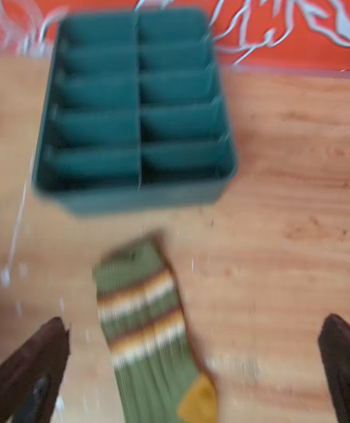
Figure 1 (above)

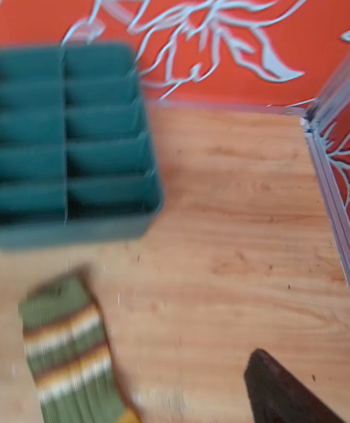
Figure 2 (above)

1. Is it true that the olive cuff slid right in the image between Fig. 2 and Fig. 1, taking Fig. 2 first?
yes
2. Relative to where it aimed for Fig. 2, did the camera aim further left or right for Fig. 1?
left
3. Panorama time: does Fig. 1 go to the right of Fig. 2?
no
